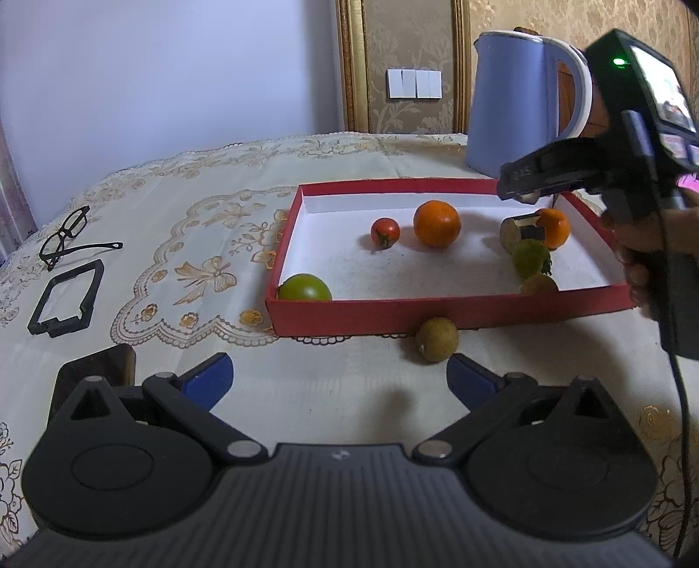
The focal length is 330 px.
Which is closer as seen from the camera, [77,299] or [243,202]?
[77,299]

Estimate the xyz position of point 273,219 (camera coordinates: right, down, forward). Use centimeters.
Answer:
(-7.3, -6.3, 35.2)

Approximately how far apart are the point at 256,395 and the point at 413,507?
0.150 metres

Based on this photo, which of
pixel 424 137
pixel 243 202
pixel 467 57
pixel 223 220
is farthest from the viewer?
pixel 467 57

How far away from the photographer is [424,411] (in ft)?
0.538

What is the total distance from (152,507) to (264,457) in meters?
0.027

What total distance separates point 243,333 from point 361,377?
8.9 cm

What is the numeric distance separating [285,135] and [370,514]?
1.018 m

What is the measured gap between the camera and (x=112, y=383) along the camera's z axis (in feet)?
0.560

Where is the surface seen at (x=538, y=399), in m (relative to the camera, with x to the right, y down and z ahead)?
(0.057, 0.035, 0.076)

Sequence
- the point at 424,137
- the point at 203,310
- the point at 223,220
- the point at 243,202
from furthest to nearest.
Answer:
1. the point at 424,137
2. the point at 243,202
3. the point at 223,220
4. the point at 203,310

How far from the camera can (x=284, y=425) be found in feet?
0.534

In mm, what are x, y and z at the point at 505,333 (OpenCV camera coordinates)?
(115, 39, 202)

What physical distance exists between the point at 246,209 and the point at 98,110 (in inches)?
33.70

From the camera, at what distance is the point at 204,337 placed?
0.710 feet

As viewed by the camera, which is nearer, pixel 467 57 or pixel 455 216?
pixel 455 216

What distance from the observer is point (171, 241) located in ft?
1.100

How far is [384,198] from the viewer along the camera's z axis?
345 mm

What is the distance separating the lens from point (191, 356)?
0.203m

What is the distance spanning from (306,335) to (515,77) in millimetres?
427

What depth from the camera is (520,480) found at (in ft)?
0.152

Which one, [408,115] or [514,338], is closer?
[514,338]

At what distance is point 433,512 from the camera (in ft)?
0.144
